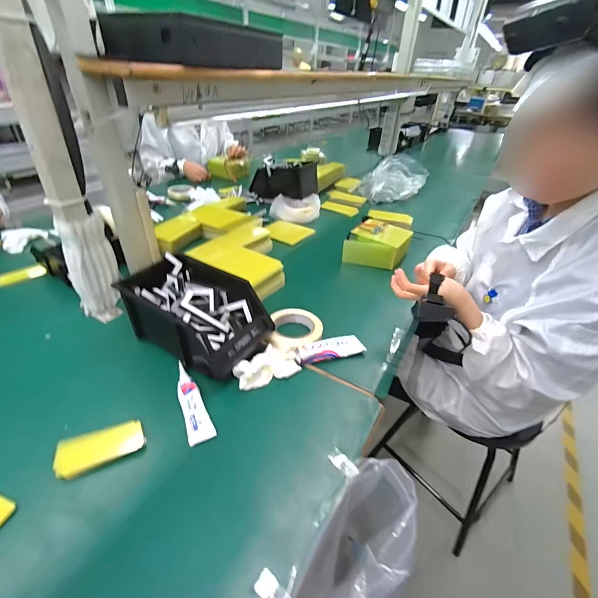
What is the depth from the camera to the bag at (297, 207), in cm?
122.8
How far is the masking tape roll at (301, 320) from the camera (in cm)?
67.2
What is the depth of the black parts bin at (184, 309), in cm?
63.5
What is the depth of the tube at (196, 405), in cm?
52.6
